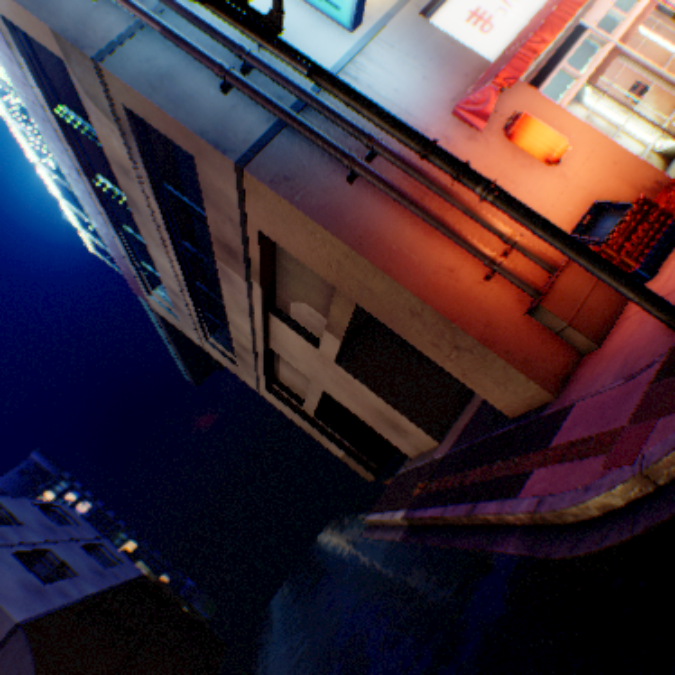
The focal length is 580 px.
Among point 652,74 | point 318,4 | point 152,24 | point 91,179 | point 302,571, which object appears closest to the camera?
point 152,24

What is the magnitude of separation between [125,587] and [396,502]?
17607 mm

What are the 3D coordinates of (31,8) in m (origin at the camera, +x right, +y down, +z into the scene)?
(-5.06, -5.44, 9.23)

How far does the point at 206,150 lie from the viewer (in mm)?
9024

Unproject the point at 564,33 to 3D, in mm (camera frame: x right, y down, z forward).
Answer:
(4047, -5475, 10436)

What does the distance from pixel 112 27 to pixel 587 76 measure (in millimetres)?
8150

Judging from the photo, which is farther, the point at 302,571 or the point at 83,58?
the point at 302,571

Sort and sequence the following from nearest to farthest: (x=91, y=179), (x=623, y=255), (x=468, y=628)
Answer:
(x=468, y=628) < (x=623, y=255) < (x=91, y=179)

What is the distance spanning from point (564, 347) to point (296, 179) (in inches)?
183

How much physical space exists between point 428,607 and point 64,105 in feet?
40.9

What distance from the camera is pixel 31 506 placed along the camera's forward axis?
1018 inches

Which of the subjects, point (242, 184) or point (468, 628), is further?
point (242, 184)

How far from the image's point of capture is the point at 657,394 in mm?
5348

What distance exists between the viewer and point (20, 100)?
14.0m

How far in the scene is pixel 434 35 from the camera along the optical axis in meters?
9.96

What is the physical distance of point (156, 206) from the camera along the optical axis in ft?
42.7

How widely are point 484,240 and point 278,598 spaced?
72.2ft

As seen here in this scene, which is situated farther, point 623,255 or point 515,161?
point 515,161

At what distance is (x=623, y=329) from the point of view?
7563mm

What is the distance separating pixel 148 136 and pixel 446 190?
598cm

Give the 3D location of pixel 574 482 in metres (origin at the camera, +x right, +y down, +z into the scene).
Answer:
(2.26, 1.38, 5.65)

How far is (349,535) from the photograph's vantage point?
19334 millimetres

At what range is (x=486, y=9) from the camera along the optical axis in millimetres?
10568
